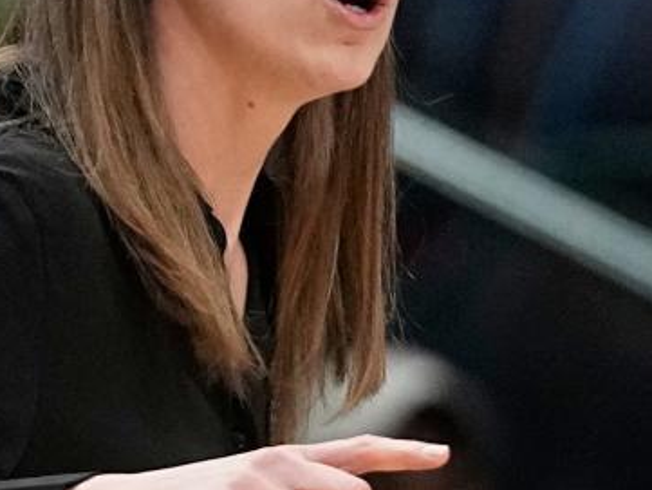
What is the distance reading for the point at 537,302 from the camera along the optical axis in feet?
33.9

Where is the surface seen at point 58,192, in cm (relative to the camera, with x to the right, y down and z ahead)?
(-16, -3, 363)

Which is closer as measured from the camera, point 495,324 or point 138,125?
point 138,125

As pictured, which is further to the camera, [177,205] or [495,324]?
[495,324]

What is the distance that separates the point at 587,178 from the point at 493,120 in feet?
1.05

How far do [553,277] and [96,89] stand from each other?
260 inches

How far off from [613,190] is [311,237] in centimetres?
652

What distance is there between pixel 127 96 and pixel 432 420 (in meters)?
4.38

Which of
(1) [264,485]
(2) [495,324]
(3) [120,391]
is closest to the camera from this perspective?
(1) [264,485]

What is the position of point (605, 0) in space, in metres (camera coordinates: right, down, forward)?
(0.57, -0.50, 12.37)

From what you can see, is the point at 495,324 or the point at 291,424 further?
the point at 495,324

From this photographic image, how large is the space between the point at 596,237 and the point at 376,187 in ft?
20.1

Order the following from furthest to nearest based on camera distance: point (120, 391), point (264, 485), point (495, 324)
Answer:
1. point (495, 324)
2. point (120, 391)
3. point (264, 485)

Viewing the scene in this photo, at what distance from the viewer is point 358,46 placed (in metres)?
3.85

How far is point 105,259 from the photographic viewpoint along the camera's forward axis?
12.0ft

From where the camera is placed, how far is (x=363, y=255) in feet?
14.2

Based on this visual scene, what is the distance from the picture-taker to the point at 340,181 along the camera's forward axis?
4286mm

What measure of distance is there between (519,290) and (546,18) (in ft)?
5.28

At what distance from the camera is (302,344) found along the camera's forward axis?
424 cm

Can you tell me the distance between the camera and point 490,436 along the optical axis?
352 inches

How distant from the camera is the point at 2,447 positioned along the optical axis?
11.4 feet

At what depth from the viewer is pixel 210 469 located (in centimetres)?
316

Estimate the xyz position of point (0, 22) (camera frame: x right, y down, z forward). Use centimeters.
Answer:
(-23, -15, 420)
